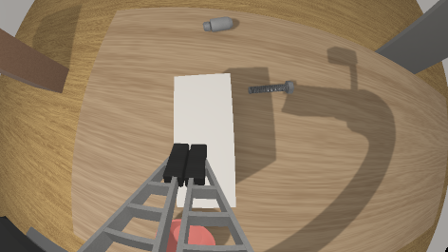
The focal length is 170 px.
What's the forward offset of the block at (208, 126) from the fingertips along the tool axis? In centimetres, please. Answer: 7.1 cm.
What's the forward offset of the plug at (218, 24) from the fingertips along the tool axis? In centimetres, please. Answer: 22.6 cm.
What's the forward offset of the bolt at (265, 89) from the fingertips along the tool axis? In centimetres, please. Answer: 16.4 cm.
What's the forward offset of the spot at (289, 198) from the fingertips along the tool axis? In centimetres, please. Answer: 7.3 cm.
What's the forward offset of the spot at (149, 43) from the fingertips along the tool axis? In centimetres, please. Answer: 23.9 cm.
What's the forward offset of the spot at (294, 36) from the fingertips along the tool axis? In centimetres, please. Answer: 23.7 cm.
